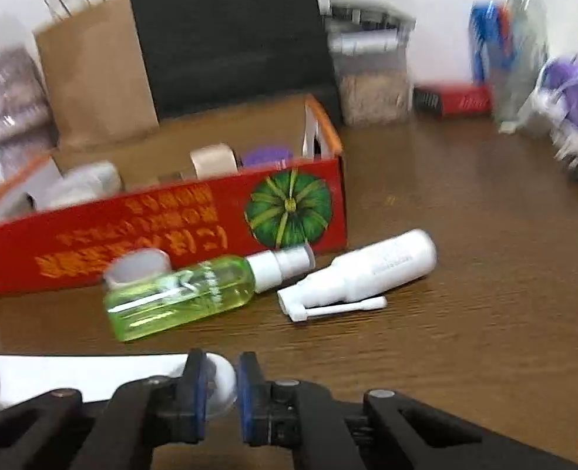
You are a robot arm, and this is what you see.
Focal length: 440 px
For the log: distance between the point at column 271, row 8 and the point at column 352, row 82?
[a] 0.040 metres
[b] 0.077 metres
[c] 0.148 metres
c
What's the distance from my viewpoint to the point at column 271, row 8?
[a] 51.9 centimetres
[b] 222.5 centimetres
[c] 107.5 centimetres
a
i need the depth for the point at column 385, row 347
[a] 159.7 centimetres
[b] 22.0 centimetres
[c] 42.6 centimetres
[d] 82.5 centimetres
b
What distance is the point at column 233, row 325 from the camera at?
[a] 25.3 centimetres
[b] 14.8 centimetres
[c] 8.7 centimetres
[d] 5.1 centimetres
a
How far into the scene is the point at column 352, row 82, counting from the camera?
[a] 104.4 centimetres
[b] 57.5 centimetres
b
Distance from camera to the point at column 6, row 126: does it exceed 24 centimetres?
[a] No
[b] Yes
b
